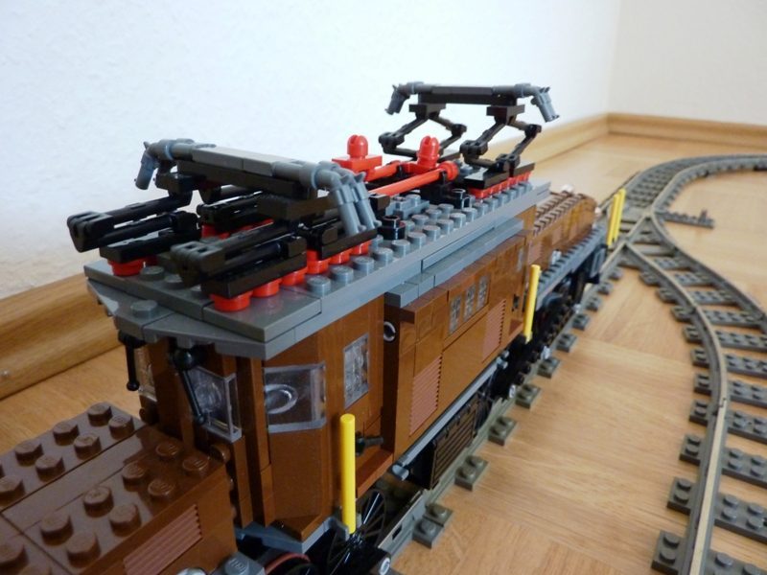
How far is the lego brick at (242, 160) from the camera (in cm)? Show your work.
Edges: (192, 149), (292, 160)
Real size ≈ 2.2 cm
Size in the image = √((292 - 192)² + (160 - 149)²) = 101 px
Focal length ≈ 550 px
Depth = focal length × real size / size in the image = 550 × 2.2 / 101 = 12.0 cm
